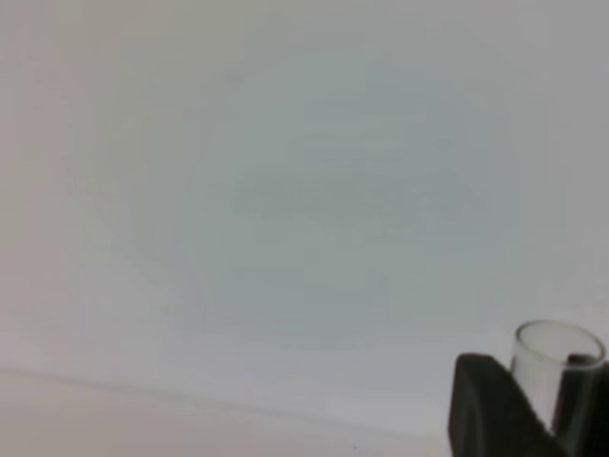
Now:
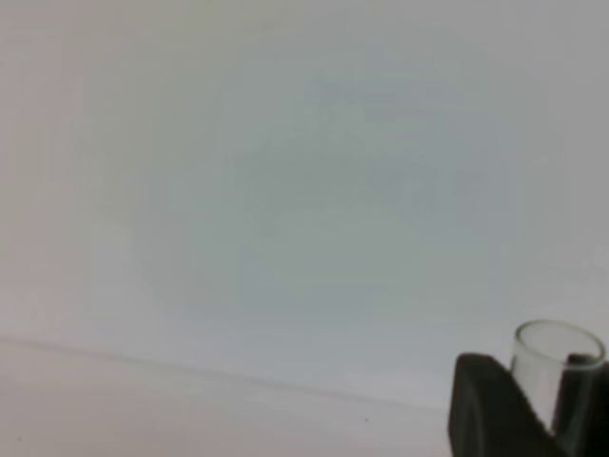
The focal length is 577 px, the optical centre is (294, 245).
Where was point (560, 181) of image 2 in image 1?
[509, 206]
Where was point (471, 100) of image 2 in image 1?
[414, 132]
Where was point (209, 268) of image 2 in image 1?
[186, 301]
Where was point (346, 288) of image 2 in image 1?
[315, 316]
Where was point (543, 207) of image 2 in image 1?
[495, 231]
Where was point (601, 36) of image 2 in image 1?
[533, 64]
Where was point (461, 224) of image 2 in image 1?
[417, 251]
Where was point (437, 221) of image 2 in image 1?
[394, 249]
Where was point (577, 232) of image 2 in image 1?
[532, 255]
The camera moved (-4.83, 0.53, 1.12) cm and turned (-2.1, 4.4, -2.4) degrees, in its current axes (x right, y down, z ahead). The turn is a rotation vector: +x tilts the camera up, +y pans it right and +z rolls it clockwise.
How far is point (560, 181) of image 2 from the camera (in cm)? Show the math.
Same point in image 1: (509, 206)
Lens distortion: small
Corrected for the turn = (509, 206) rotated by (2.1, -4.4, 2.4) degrees = (462, 194)
Parallax in x = 462 - 560 = -98 px
Pixels from centre = 462 - 294 = 168 px
Depth = (focal length * move right - pixels from centre * move ahead) / parallax = (577 * (-4.83) - 168 * 1.12) / (-98) = (-2786.91 - 188.16) / (-98) = -2975.07 / (-98) = 30.4 cm
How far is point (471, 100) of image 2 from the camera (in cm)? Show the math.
Same point in image 1: (414, 132)
Lens distortion: small
Corrected for the turn = (414, 132) rotated by (2.1, -4.4, 2.4) degrees = (374, 116)
Parallax in x = 374 - 471 = -97 px
Pixels from centre = 374 - 294 = 80 px
Depth = (focal length * move right - pixels from centre * move ahead) / parallax = (577 * (-4.83) - 80 * 1.12) / (-97) = (-2786.91 - 89.6) / (-97) = -2876.51 / (-97) = 29.7 cm
